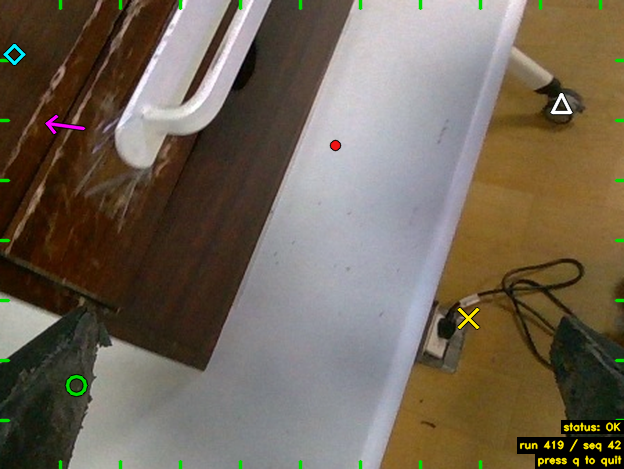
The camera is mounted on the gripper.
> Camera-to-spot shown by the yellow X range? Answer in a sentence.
The distance from the camera to the spot shown by the yellow X is 42.3 in.
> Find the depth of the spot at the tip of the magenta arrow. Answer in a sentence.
The spot at the tip of the magenta arrow appears at a camera distance of 8.2 in.
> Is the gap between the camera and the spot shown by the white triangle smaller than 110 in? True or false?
True.
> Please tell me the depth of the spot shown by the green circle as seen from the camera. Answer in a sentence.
The photo places the spot shown by the green circle at a depth of 3.4 in.
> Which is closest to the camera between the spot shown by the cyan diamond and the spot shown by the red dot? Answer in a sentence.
Looking at the spot shown by the cyan diamond and the spot shown by the red dot, the camera sits closer to the spot shown by the cyan diamond.
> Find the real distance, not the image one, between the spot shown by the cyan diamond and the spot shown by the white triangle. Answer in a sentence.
A straight line from the spot shown by the cyan diamond to the spot shown by the white triangle would be 44.6 in long.
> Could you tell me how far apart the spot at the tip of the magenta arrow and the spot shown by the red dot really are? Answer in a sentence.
As the crow flies, the spot at the tip of the magenta arrow to the spot shown by the red dot is 9.5 in.
